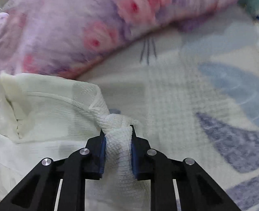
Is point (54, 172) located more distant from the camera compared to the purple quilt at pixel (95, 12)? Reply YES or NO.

NO

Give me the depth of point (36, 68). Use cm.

14.9cm

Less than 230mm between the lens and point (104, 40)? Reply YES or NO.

YES

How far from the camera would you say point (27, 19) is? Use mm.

170mm

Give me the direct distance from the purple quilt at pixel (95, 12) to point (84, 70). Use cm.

9.2cm

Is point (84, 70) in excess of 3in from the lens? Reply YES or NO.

YES

